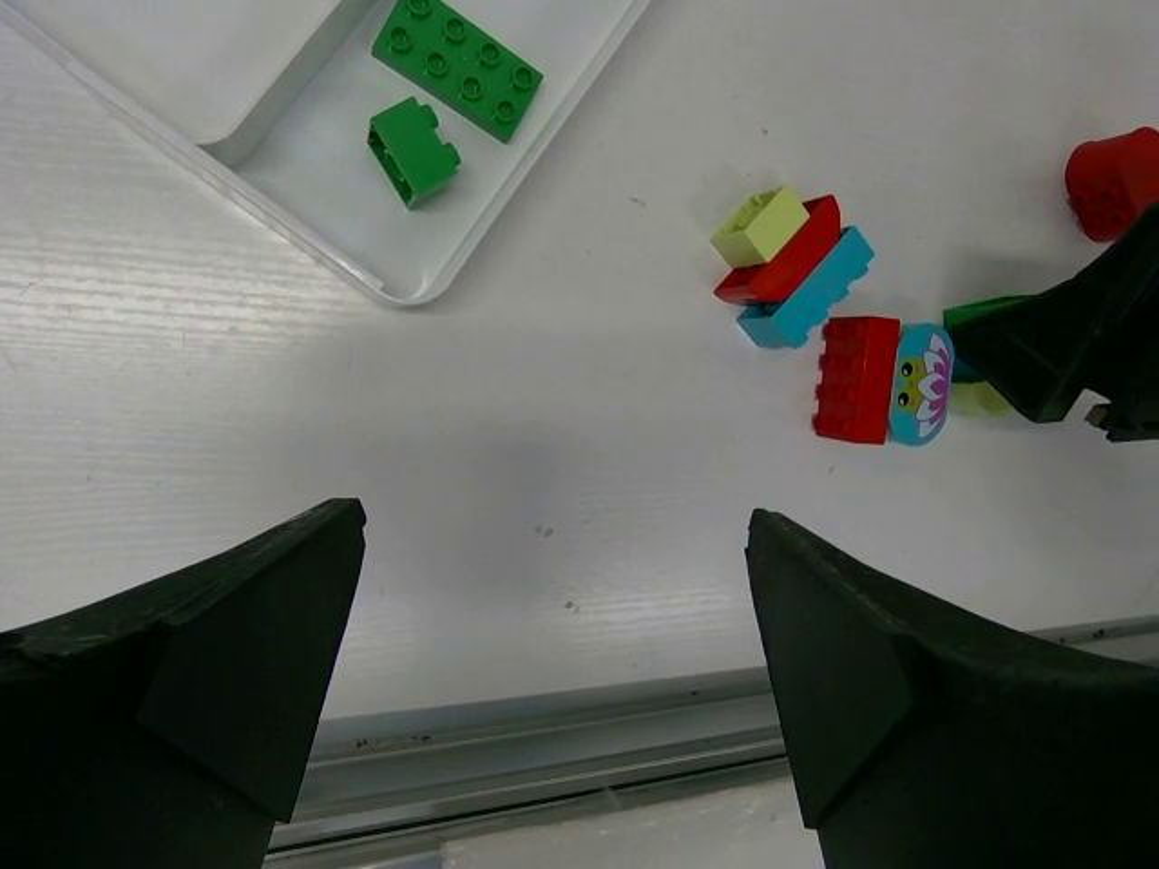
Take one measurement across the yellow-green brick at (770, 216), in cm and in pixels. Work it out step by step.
Actual size: about 4.2 cm
Opposite edges: (727, 261), (794, 193)
Apparent size = sqrt((794 - 727)^2 + (261 - 193)^2) = 95 px
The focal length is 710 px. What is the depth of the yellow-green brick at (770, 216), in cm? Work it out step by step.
Depth = focal length * actual size / apparent size = 710 * 4.2 / 95 = 31.4 cm
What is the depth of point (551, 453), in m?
0.334
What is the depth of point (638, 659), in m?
0.365
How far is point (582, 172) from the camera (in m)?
0.321
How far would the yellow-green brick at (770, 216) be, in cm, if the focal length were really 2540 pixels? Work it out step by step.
Depth = focal length * actual size / apparent size = 2540 * 4.2 / 95 = 112.3 cm
